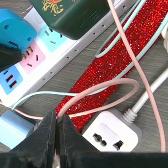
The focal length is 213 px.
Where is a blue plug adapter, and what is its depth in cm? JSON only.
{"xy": [7, 30], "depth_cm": 21.5}
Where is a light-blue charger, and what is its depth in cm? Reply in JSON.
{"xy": [12, 128], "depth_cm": 27.4}
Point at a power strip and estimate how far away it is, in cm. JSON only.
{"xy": [68, 49], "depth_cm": 24.6}
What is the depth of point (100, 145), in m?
0.228
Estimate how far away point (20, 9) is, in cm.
31.2
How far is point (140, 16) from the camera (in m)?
0.211
